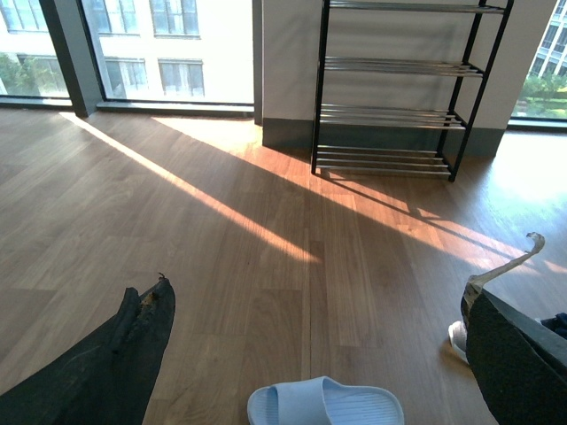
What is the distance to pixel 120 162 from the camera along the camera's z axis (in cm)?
129.9

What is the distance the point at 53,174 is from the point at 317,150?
93.4 centimetres

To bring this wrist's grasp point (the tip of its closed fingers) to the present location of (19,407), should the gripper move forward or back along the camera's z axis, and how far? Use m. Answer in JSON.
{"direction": "back", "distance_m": 0.045}

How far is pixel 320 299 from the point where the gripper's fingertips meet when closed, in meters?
0.664

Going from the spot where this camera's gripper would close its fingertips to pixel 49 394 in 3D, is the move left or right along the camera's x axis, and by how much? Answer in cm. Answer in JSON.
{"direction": "left", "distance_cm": 4.9}

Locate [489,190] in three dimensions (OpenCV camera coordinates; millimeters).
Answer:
(674, -88, 1146)

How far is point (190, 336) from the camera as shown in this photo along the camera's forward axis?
26.28 inches

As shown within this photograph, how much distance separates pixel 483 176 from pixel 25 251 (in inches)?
55.51

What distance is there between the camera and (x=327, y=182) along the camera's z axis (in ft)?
3.849

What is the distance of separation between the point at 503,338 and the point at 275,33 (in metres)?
1.318

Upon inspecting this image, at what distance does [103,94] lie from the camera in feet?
5.893

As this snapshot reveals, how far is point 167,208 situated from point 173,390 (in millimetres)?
564

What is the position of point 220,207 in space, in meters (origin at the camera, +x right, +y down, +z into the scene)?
(-0.183, -0.029, 1.032)

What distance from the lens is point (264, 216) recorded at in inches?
39.27

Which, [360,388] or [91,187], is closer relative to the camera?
[360,388]

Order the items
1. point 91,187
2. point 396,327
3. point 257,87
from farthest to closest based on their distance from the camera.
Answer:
point 257,87, point 91,187, point 396,327

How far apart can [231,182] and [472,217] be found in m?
0.738

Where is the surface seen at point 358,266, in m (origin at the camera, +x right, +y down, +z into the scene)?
(0.176, 0.114, 0.829)

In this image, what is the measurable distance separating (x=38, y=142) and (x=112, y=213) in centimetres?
76.6

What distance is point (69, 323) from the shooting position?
26.97 inches

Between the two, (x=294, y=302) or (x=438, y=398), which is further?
(x=294, y=302)

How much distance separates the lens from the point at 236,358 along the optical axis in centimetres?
63.1

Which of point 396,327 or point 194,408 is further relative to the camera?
point 396,327

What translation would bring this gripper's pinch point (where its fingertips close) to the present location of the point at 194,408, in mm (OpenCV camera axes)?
(-149, 281, 454)

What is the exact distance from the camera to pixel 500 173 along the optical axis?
1256 millimetres

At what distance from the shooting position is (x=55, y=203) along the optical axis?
3.457 feet

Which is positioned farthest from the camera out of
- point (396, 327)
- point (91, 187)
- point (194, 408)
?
point (91, 187)
